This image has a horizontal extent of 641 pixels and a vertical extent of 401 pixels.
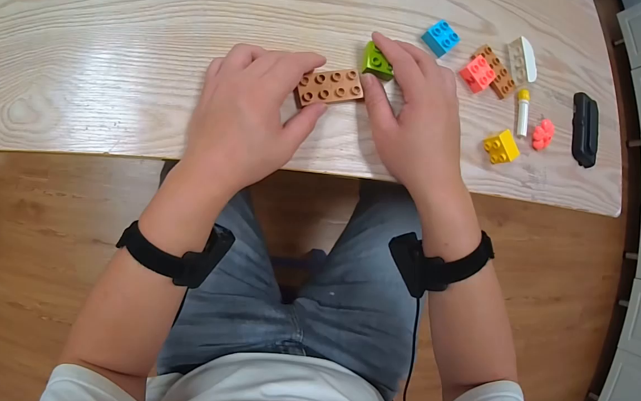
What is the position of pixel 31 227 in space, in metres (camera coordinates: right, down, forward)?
(-0.987, 0.089, 0.873)

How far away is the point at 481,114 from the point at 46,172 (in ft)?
4.091

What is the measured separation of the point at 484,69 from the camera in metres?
0.340

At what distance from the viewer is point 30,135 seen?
26.8cm

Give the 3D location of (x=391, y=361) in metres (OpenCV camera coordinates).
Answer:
(0.115, 0.239, 0.472)

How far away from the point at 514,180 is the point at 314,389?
0.331 m

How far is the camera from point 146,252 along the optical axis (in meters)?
0.256

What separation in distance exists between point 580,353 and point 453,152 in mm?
2040

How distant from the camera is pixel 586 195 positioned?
15.76 inches

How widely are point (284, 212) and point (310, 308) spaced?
554 millimetres

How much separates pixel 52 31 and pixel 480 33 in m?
0.516

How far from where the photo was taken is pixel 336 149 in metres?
0.328

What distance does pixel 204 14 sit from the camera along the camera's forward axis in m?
0.305

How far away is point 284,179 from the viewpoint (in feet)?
3.295

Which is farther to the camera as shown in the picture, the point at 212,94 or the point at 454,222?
the point at 454,222

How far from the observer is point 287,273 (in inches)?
41.90

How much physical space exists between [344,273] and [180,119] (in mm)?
336

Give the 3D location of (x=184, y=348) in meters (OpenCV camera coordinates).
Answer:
(-0.180, 0.203, 0.408)

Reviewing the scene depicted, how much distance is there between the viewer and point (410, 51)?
306 millimetres

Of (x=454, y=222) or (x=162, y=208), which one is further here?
(x=454, y=222)
